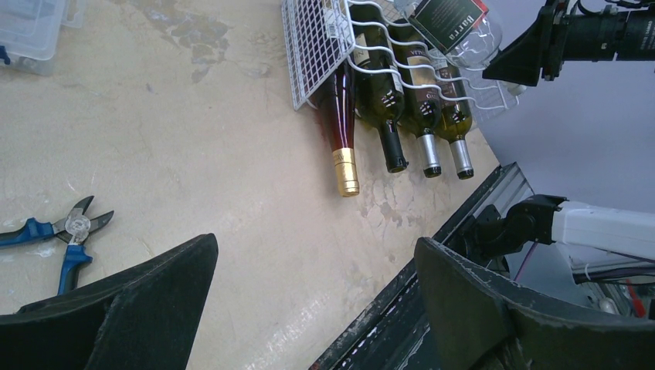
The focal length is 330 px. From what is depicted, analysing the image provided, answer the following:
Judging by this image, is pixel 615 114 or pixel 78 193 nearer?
pixel 78 193

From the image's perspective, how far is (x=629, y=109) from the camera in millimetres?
632

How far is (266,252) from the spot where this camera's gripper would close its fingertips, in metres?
0.262

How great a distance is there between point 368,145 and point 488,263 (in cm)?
31.4

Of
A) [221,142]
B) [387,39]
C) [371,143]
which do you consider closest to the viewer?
[221,142]

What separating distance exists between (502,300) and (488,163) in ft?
2.466

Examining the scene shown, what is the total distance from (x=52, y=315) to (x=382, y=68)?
48.5cm

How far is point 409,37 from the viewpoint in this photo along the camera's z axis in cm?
57.1

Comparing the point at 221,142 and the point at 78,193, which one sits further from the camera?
the point at 221,142

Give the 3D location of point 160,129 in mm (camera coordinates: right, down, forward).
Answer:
(-193, -64, 372)

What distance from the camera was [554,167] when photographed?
761 mm

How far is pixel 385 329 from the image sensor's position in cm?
44.9

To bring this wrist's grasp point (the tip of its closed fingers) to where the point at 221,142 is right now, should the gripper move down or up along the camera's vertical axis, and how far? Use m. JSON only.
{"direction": "up", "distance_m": 0.078}

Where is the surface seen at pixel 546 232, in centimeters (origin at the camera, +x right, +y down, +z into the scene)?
(32.7, 7.0, 50.4)

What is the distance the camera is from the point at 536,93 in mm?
725

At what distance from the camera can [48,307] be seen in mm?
71

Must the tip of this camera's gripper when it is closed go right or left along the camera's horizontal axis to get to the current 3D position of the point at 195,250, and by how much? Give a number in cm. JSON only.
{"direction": "left", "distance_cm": 4.4}

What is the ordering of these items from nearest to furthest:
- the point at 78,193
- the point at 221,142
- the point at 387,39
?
1. the point at 78,193
2. the point at 221,142
3. the point at 387,39

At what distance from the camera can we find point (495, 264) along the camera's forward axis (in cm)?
62.5

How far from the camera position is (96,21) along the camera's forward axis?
1.222ft

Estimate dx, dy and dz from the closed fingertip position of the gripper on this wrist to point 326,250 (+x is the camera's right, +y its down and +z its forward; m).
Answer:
(0.000, 0.061, 0.294)

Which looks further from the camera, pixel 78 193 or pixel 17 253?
pixel 78 193

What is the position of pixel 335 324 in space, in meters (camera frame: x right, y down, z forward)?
(0.005, 0.173, 0.415)

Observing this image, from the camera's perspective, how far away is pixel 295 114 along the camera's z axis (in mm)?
488

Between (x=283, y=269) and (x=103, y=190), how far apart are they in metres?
0.205

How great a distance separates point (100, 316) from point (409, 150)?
1.895 ft

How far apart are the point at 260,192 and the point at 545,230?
1.407ft
